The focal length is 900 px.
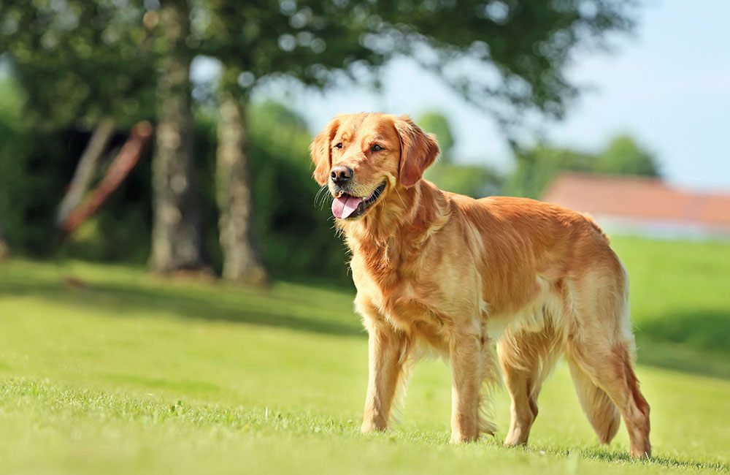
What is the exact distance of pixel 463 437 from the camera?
240 inches

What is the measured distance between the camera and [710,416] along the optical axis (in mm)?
12195

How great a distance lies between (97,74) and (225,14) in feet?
10.3

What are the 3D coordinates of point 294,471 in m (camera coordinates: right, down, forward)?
(-0.31, 1.02, 3.92)

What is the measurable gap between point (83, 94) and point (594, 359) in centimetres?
1432

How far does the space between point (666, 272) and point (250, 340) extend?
23816mm

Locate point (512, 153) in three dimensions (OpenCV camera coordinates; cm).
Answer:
(371, -213, 2269)

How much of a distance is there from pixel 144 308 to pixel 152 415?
35.4ft

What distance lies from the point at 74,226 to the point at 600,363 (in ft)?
63.8

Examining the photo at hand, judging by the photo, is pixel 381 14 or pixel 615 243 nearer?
pixel 381 14

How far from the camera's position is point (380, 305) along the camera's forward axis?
621 centimetres

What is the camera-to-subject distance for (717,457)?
25.2ft

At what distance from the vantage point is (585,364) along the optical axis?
6.91 metres

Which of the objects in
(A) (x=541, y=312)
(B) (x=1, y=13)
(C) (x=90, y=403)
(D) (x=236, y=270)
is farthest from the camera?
(D) (x=236, y=270)

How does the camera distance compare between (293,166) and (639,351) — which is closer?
(639,351)

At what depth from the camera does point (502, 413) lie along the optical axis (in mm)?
11547

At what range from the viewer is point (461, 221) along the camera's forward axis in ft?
21.1

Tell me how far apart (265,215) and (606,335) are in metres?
18.9

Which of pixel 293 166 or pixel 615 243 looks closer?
pixel 293 166

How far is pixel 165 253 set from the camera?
20.8 meters

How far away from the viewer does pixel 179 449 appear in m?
4.11

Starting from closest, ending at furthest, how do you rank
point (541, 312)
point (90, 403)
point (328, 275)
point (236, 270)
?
point (90, 403), point (541, 312), point (236, 270), point (328, 275)

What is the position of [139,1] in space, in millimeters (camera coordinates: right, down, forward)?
(-4625, -4819, 18406)
